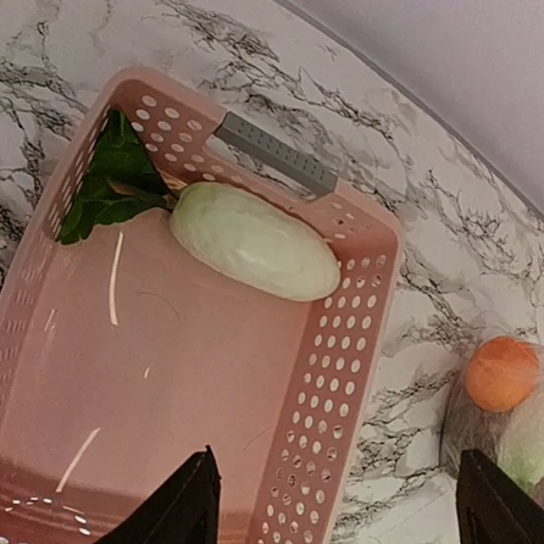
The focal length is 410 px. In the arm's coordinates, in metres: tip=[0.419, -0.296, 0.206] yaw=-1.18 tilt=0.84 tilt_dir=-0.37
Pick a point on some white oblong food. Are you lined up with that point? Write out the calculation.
White oblong food: at (229, 227)
Spot straight below the gripper: (157, 376)
Offset right in the picture ≈ 0.035 m
Offset up in the picture ≈ 0.095 m
Picture right, in the arm's axes = (cos(yaw), sin(yaw)) = (cos(-1.18), sin(-1.18)) = (0.381, -0.925)
Picture up, in the arm's axes = (-sin(yaw), cos(yaw)) = (0.925, 0.381)
Move = offset right * picture right + offset up * picture up = 0.035 * (0.381, -0.925) + 0.095 * (0.925, 0.381) = (0.101, 0.004) m
Target = tip + move = (0.419, -0.296) + (0.101, 0.004) = (0.520, -0.292) m
Distance to move = sqrt(0.101^2 + 0.004^2) = 0.101 m
Lined up (within 0.02 m)? 0.101 >= 0.02, so no
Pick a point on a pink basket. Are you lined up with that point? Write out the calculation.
Pink basket: at (128, 357)
Spot straight below the gripper: (157, 376)
Offset right in the picture ≈ -0.020 m
Offset up in the picture ≈ 0.012 m
Picture right, in the arm's axes = (cos(yaw), sin(yaw)) = (cos(-1.18), sin(-1.18)) = (0.381, -0.925)
Picture up, in the arm's axes = (-sin(yaw), cos(yaw)) = (0.925, 0.381)
Move = offset right * picture right + offset up * picture up = -0.020 * (0.381, -0.925) + 0.012 * (0.925, 0.381) = (0.003, 0.023) m
Target = tip + move = (0.419, -0.296) + (0.003, 0.023) = (0.422, -0.273) m
Distance to move = sqrt(0.003^2 + 0.023^2) = 0.023 m
Lined up (within 0.02 m)? 0.023 >= 0.02, so no
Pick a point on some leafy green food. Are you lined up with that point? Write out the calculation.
Leafy green food: at (123, 184)
Spot straight below the gripper: (157, 376)
Offset right in the picture ≈ -0.028 m
Offset up in the picture ≈ 0.124 m
Picture right, in the arm's axes = (cos(yaw), sin(yaw)) = (cos(-1.18), sin(-1.18)) = (0.381, -0.925)
Picture up, in the arm's axes = (-sin(yaw), cos(yaw)) = (0.925, 0.381)
Move = offset right * picture right + offset up * picture up = -0.028 * (0.381, -0.925) + 0.124 * (0.925, 0.381) = (0.104, 0.073) m
Target = tip + move = (0.419, -0.296) + (0.104, 0.073) = (0.523, -0.223) m
Distance to move = sqrt(0.104^2 + 0.073^2) = 0.127 m
Lined up (within 0.02 m)? 0.127 >= 0.02, so no
